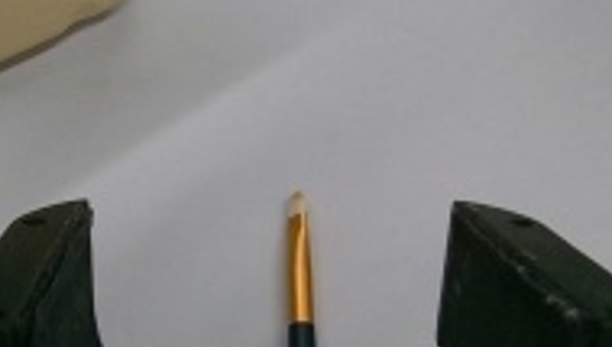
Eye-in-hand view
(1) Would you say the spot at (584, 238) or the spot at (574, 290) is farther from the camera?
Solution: the spot at (584, 238)
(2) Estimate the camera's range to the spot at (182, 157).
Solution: about 22.4 cm
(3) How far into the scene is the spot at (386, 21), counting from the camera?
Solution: about 27.0 cm
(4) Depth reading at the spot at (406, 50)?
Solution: about 26.4 cm
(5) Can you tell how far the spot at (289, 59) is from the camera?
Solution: about 25.3 cm
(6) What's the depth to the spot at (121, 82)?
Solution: about 23.6 cm
